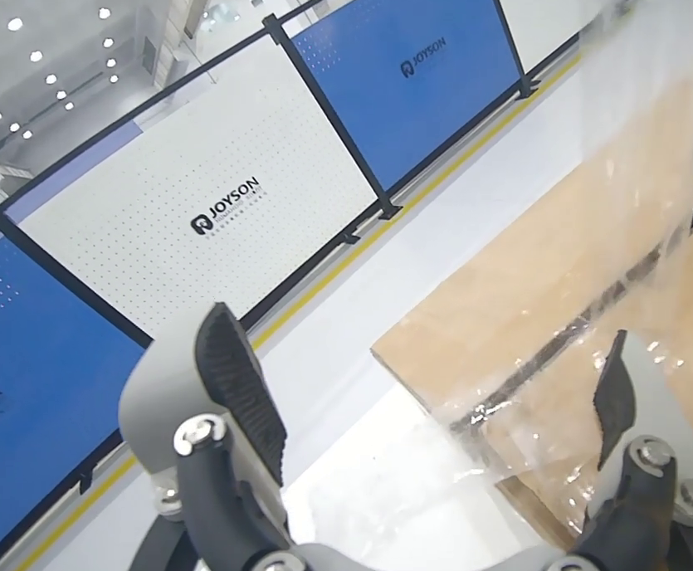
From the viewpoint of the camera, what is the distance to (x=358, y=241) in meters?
2.43

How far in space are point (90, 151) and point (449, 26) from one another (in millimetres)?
2014

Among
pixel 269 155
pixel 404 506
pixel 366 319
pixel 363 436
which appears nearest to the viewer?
pixel 404 506

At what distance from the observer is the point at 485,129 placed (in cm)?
263.4

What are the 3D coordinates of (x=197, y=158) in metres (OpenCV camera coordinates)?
(-0.684, -0.587, 2.018)

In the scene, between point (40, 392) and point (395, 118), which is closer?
point (40, 392)

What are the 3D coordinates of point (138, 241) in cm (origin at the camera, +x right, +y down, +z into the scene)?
(-93.4, -19.4, 198.1)

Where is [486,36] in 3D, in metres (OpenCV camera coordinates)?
(0.873, -1.594, 2.491)

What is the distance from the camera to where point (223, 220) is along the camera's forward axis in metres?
2.11

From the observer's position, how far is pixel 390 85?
2322 millimetres

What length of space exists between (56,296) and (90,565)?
1100 millimetres

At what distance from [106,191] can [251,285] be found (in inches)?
28.77

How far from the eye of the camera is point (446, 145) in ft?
8.36

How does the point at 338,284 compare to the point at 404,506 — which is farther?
the point at 338,284

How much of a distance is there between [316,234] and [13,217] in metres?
1.28

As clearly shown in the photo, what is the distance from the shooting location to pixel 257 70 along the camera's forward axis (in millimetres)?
2052

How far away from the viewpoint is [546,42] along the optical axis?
266.7 cm

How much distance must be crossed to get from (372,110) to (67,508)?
8.377 ft

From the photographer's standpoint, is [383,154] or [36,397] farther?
[383,154]

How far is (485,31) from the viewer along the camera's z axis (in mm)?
2485

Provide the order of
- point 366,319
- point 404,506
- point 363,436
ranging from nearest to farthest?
1. point 404,506
2. point 363,436
3. point 366,319

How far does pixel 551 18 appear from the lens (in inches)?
103.67

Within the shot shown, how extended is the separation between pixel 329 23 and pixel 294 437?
2007mm
